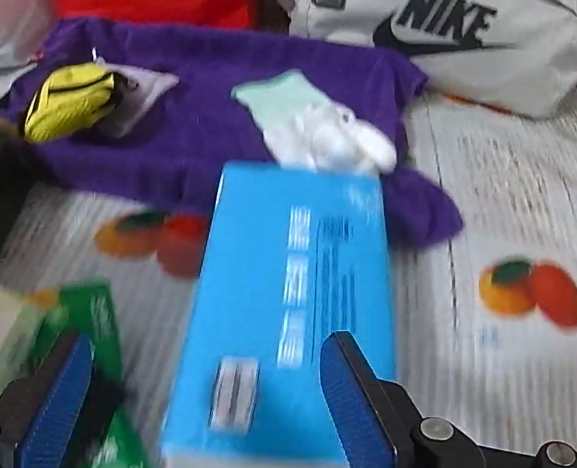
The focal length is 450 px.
Query: Please compute the straight-line distance between the grey Nike bag at pixel (439, 9) and the purple towel at pixel (197, 119).
Result: roughly 24 cm
Query: Is the separation between the blue box at pixel (285, 303) and the camera under 50 cm?
Result: yes
Query: Give me the depth of the purple towel at pixel (197, 119).
Result: roughly 36 cm
Query: farther from camera: the grey Nike bag at pixel (439, 9) or pixel (554, 312)?
Result: the grey Nike bag at pixel (439, 9)
Query: What's the depth to pixel (567, 360)?
Result: roughly 23 cm
